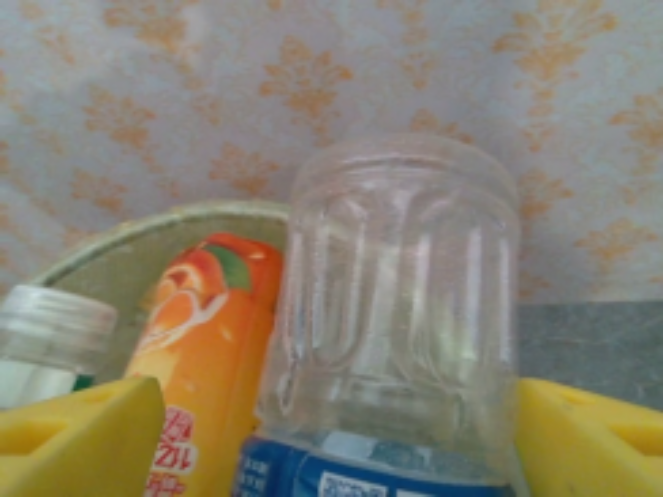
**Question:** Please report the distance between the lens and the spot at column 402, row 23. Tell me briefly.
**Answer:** Somewhere near 21.9 centimeters.

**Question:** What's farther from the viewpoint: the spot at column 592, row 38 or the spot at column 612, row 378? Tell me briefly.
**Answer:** The spot at column 612, row 378 is further.

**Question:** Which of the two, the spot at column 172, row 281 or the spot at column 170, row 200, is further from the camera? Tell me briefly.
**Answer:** the spot at column 170, row 200

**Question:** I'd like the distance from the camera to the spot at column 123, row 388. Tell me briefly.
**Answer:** The spot at column 123, row 388 sits about 8.2 centimeters away.

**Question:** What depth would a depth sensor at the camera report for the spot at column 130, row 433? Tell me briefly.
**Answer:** Close to 7.9 centimeters.

